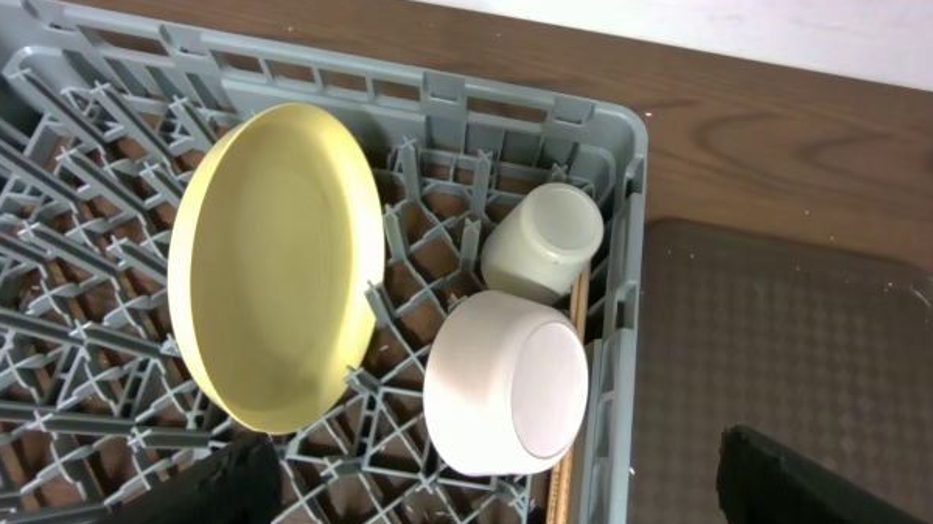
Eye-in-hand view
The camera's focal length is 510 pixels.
required lateral move for the yellow plate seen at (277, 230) ... Left
the small white cup seen at (506, 372) lateral offset from the fingertips ... Right by 0.007 metres
the small white cup seen at (506, 372) approach depth from the gripper tips ... 0.152 metres
